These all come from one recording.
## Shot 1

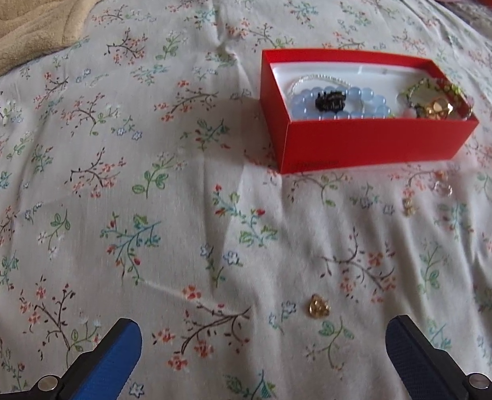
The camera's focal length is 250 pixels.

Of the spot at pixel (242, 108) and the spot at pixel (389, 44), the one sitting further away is the spot at pixel (389, 44).
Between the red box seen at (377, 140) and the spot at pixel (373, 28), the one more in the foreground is the red box seen at (377, 140).
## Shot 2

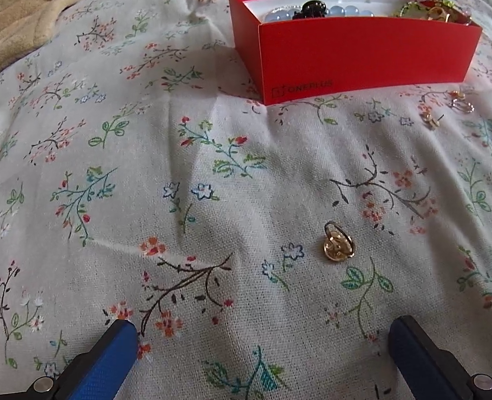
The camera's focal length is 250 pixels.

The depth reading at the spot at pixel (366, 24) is 6 in.
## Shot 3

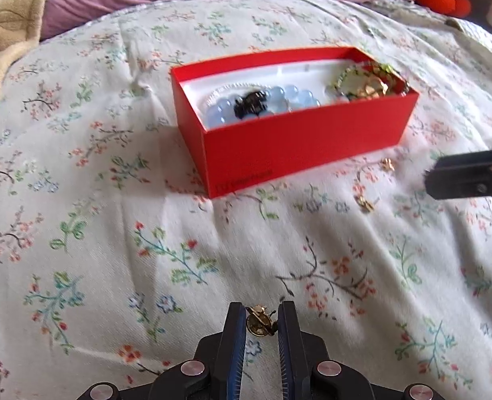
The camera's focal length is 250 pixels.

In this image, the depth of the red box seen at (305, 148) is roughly 8 in.
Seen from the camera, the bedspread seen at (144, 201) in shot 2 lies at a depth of 5 in.
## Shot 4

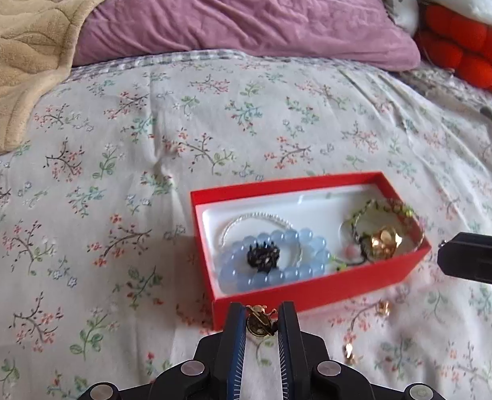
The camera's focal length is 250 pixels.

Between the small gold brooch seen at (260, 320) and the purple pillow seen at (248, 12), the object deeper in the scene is the purple pillow.
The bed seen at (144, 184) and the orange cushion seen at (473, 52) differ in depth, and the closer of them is the bed.
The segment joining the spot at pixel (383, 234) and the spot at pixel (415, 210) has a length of 5 in.
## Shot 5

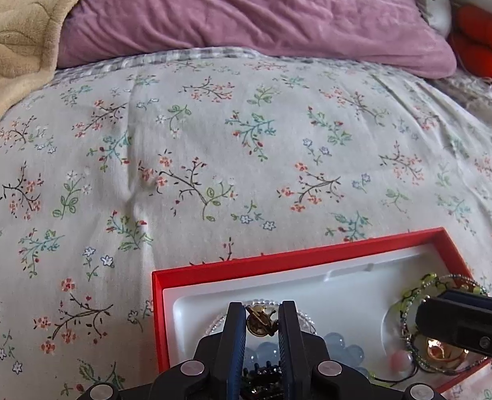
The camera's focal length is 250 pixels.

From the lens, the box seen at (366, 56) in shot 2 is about 6 in away.
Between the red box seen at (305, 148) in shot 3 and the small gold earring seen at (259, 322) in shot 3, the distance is 5 in.
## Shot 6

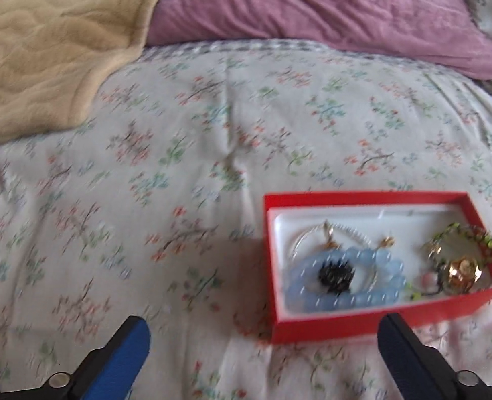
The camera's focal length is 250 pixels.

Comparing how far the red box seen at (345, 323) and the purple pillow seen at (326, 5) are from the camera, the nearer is the red box.
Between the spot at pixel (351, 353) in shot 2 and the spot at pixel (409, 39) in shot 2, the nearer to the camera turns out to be the spot at pixel (351, 353) in shot 2.
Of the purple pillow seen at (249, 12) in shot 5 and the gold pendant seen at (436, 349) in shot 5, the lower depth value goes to the gold pendant.
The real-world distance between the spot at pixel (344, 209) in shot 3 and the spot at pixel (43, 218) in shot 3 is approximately 8 in.
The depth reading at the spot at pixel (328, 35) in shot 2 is 6 in.
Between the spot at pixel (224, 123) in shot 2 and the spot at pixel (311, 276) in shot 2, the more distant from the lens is the spot at pixel (224, 123) in shot 2.
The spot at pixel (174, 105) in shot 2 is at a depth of 7 in.
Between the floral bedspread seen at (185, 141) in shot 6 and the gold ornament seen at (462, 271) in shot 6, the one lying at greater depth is the floral bedspread.
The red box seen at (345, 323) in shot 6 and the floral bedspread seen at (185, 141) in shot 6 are 10 in apart.
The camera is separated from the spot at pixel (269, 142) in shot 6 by 12 in.
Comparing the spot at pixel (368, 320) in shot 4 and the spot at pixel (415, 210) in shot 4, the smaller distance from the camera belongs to the spot at pixel (368, 320) in shot 4.
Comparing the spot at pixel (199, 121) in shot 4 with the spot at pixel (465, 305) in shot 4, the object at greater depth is the spot at pixel (199, 121) in shot 4.
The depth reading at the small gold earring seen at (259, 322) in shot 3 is 5 in.
